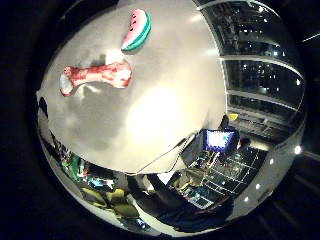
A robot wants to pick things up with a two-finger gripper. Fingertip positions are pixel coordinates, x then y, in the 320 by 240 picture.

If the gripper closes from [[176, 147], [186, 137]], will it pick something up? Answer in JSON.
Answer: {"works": true}

